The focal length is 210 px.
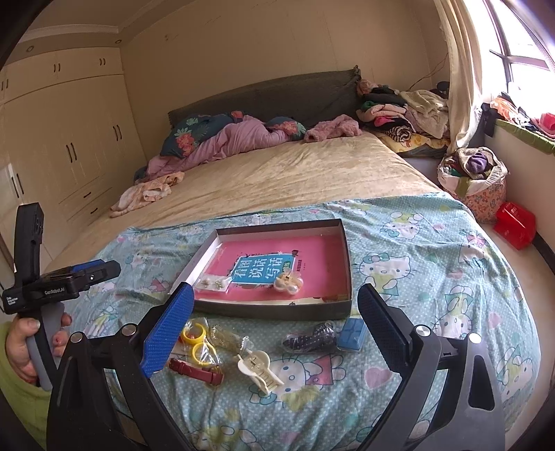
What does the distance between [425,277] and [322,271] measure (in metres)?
0.188

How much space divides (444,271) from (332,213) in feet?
1.016

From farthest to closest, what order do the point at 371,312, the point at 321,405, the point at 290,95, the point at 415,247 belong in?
the point at 290,95
the point at 415,247
the point at 321,405
the point at 371,312

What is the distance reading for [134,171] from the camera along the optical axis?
7.961 ft

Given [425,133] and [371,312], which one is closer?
[371,312]

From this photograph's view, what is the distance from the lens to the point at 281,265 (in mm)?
400

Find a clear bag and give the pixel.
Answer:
(196,343)

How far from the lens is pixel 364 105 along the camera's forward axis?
148.5 centimetres

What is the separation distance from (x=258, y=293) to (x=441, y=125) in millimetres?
1729

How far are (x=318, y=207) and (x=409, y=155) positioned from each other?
1.267 meters

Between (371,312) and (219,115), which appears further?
(219,115)

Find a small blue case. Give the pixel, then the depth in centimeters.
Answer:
(354, 333), 23.4 centimeters

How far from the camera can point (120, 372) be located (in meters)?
0.044

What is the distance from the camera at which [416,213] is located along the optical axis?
447 mm

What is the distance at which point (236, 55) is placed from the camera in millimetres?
1791

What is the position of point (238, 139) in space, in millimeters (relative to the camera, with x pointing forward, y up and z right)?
(1509, 674, -281)

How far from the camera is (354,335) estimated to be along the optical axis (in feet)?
0.757

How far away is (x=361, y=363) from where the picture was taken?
20.9cm

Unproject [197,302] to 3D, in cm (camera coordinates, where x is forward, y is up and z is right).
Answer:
(31.1, -11.9, -12.5)
